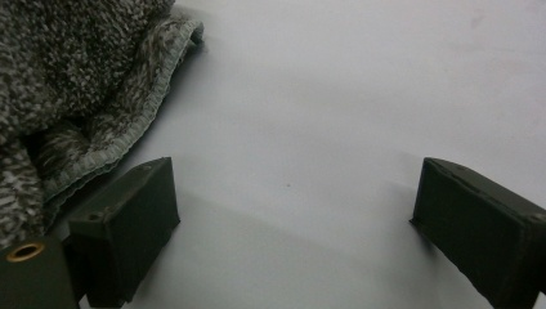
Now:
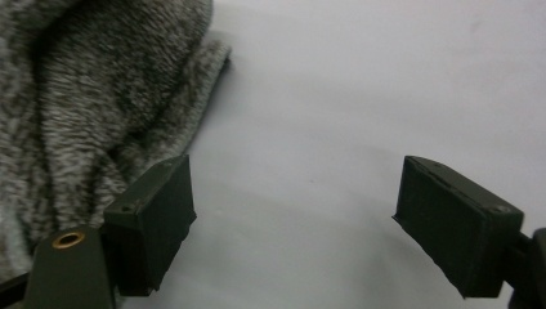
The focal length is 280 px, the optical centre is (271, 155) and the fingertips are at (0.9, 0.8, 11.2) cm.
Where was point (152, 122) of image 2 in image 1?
[99, 107]
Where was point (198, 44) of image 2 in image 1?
[161, 17]
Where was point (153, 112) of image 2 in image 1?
[100, 94]
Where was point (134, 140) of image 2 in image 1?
[72, 127]
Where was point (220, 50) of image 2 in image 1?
[187, 25]
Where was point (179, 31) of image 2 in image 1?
out of view
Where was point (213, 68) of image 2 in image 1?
[177, 46]
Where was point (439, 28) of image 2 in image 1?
[437, 22]
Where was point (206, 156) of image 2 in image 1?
[167, 150]
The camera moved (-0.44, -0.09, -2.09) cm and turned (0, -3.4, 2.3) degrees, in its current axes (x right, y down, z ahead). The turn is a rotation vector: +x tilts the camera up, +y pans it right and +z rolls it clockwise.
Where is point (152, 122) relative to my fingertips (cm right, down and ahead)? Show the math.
In image 1: (99, 107)
Lens distortion: small
Without the rotation = (99, 107) rotated by (0, 3.4, -2.3) degrees = (119, 115)
Disparity in x = 119 - 152 = -33 px
Pixels from centre = 119 - 271 = -152 px
Depth = (focal length × move right - pixels from centre × move ahead) / disparity = (280 × (-0.44) - (-152) × (-2.09)) / (-33) = (-123.2 - 317.68) / (-33) = -440.88 / (-33) = 13.4 cm
Right of the camera = (x - centre x) × depth / focal length = (152 - 271) × 13.4 / 280 = -5.7 cm
Down from the camera = (y - centre y) × depth / focal length = (122 - 155) × 13.4 / 280 = -1.6 cm
From the fingertips = (right, down, depth) - fingertips = (-5.7, -1.6, 13.4) - (0.9, 0.8, 11.2) = (-6.6, -2.4, 2.2) cm
Between the fingers? no
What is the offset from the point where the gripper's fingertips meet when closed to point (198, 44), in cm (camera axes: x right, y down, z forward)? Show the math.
In image 1: (161, 17)
Lens distortion: small
Without the rotation = (161, 17) rotated by (0, 3.4, -2.3) degrees = (174, 24)
Disparity in x = 174 - 198 = -24 px
Pixels from centre = 174 - 271 = -97 px
Depth = (focal length × move right - pixels from centre × move ahead) / disparity = (280 × (-0.44) - (-97) × (-2.09)) / (-24) = (-123.2 - 202.73) / (-24) = -325.93 / (-24) = 13.6 cm
Right of the camera = (x - centre x) × depth / focal length = (198 - 271) × 13.6 / 280 = -3.5 cm
Down from the camera = (y - centre y) × depth / focal length = (44 - 155) × 13.6 / 280 = -5.4 cm
From the fingertips = (right, down, depth) - fingertips = (-3.5, -5.4, 13.6) - (0.9, 0.8, 11.2) = (-4.4, -6.2, 2.4) cm
Between the fingers? no
